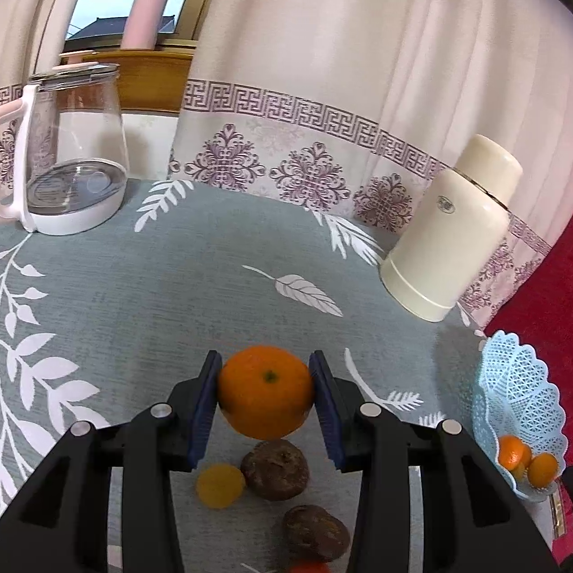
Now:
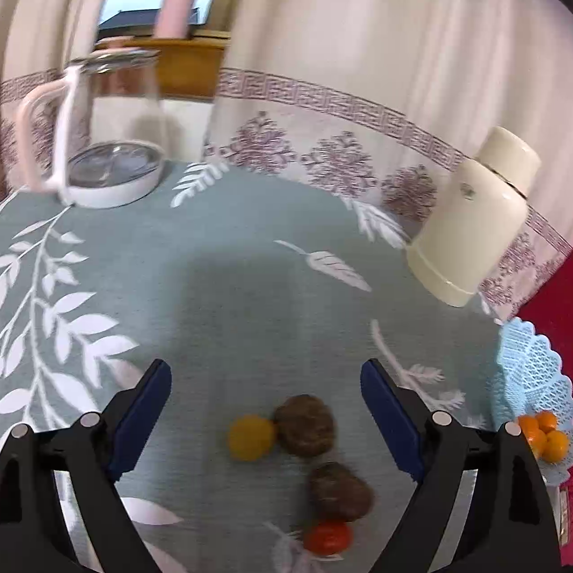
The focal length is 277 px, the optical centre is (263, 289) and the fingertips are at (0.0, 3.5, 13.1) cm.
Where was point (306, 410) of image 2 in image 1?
[276, 457]
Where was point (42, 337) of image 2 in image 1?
[7, 382]
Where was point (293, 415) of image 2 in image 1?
[263, 461]
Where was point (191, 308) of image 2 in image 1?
[154, 349]
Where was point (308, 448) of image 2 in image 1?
[280, 492]
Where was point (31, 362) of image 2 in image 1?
out of view
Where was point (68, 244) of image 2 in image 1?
[29, 278]
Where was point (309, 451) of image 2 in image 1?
[281, 495]
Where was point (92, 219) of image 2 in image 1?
[53, 249]
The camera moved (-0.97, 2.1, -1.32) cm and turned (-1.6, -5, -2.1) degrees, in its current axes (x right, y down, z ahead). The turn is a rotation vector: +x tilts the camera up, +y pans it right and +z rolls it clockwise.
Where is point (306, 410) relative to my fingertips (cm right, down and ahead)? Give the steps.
Same point in image 1: (276, 457)
Lens distortion: too large to triangulate
Depth by eye ≈ 15.4 cm
Right of the camera ≈ 2.5 cm
Down from the camera ≈ 7.3 cm
From the fingertips = (right, down, depth) - fingertips = (2.5, 7.3, 15.4) - (0.0, 3.5, 13.1) = (2.5, 3.8, 2.3) cm
Between the fingers? no
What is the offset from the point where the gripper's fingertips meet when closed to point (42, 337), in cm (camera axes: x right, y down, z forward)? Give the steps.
Same point in image 1: (7, 382)
Lens distortion: too large to triangulate
Depth by eye ≈ 15.4 cm
Right of the camera ≈ -16.4 cm
Down from the camera ≈ 3.5 cm
From the fingertips = (right, down, depth) - fingertips = (-16.4, 3.5, 15.4) - (0.0, 3.5, 13.1) = (-16.4, 0.0, 2.3) cm
Between the fingers? no
